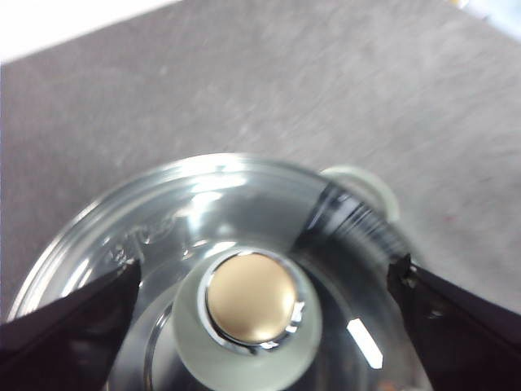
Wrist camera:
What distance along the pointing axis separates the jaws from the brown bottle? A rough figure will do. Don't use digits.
No brown bottle in view
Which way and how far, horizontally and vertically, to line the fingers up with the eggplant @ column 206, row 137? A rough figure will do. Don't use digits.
Eggplant not found
